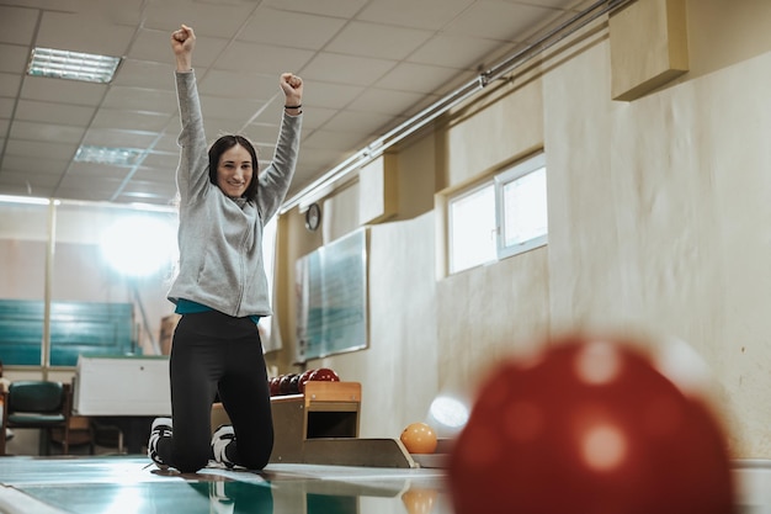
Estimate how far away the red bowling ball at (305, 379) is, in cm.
545.7
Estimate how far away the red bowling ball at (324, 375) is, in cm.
539.1
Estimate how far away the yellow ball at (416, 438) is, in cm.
456.2
